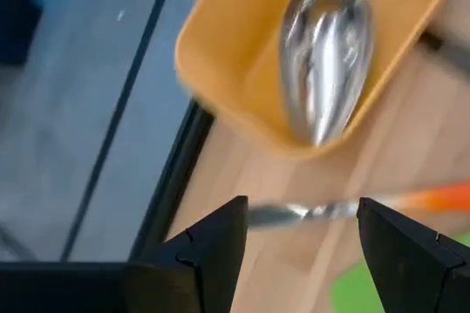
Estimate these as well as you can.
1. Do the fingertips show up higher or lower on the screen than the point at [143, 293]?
higher
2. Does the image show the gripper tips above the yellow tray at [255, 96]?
no
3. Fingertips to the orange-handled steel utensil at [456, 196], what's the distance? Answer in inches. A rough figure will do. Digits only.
6
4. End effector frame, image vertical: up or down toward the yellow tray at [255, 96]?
up
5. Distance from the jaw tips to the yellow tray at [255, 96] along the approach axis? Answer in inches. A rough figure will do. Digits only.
7
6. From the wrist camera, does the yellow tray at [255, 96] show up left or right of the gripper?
left
